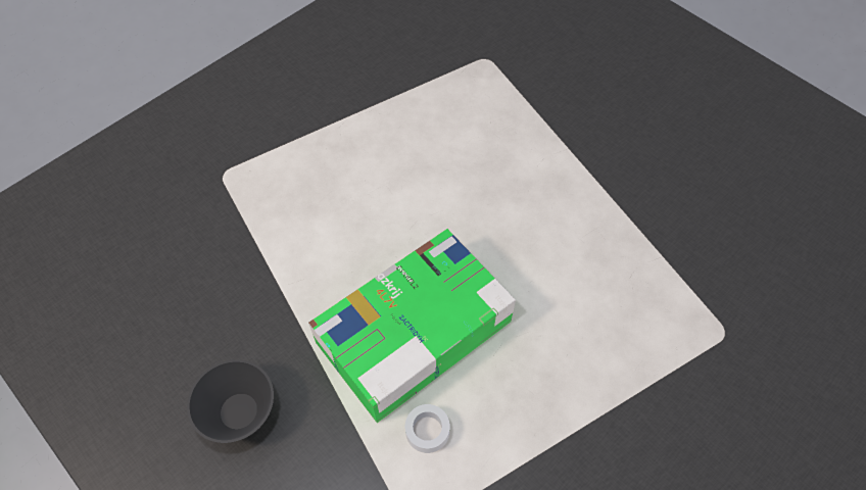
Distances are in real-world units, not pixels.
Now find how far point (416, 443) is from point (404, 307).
Roughly 5.9 in.
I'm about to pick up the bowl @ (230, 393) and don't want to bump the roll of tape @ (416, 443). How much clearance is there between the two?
Roughly 5.7 in.
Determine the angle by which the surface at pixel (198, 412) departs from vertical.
Roughly 30 deg.
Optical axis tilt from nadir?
Roughly 31 deg.
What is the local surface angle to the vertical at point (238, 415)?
Roughly 90 deg.
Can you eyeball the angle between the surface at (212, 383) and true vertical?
Roughly 31 deg.
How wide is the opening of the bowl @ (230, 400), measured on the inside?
Roughly 3.4 in.
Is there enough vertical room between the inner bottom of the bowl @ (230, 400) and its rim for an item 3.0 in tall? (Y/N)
N.
